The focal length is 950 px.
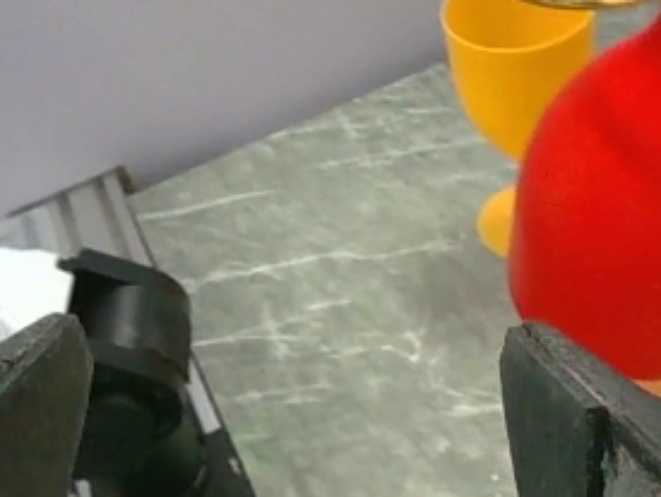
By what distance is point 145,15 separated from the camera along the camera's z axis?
67.9 centimetres

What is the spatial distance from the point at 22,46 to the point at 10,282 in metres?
0.293

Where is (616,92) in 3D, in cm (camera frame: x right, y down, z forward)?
(7.6, -4.1, 24.9)

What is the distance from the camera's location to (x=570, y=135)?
26.1 cm

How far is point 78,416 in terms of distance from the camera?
5.69 inches

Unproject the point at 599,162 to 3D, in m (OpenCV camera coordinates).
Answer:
(0.073, -0.023, 0.254)

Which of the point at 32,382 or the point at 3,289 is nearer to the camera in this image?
the point at 32,382

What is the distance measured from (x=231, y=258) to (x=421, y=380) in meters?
0.176

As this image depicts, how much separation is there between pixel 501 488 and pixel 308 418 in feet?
0.390

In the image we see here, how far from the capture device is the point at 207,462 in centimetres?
52.7

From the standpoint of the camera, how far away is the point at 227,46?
72.0 centimetres

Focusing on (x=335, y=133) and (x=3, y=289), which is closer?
(x=3, y=289)

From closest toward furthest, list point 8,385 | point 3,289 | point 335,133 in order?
point 8,385 < point 3,289 < point 335,133

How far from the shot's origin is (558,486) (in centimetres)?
11.1

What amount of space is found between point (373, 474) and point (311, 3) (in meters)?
0.377

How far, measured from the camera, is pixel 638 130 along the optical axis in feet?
0.807

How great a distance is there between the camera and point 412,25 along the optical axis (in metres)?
0.774

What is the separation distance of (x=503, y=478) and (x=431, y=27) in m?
0.415

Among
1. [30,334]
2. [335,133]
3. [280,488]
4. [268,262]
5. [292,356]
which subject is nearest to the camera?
[30,334]

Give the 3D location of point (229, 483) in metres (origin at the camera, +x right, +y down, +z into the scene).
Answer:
(-0.056, 0.129, 0.523)

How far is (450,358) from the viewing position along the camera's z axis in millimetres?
561

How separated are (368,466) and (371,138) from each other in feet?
0.947

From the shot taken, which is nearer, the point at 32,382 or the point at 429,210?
the point at 32,382
